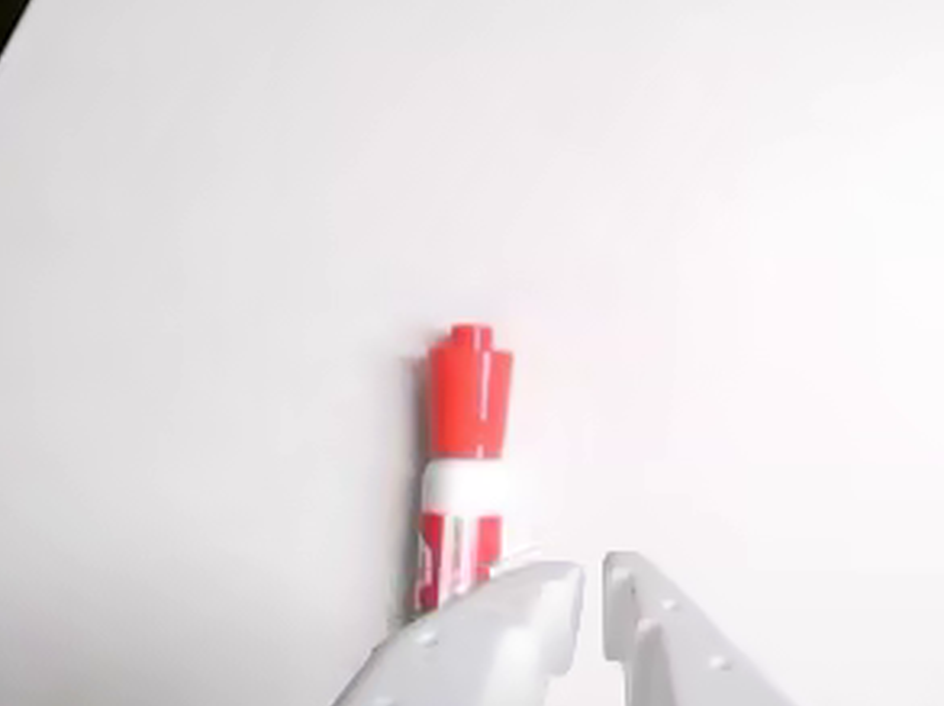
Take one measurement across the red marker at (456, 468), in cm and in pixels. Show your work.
Actual span ~ 1.7 cm
Edge pixels: (425, 467), (505, 471)
Span in pixels = sqrt((505 - 425)**2 + (471 - 467)**2) = 80 px
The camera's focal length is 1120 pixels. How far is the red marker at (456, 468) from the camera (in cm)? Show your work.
Depth = focal length * actual span / span in pixels = 1120 * 1.7 / 80 = 23.8 cm
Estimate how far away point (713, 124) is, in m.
0.25
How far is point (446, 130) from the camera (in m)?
0.25
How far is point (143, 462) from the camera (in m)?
0.24
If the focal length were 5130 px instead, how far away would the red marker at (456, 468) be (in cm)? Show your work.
Depth = focal length * actual span / span in pixels = 5130 * 1.7 / 80 = 109.0 cm
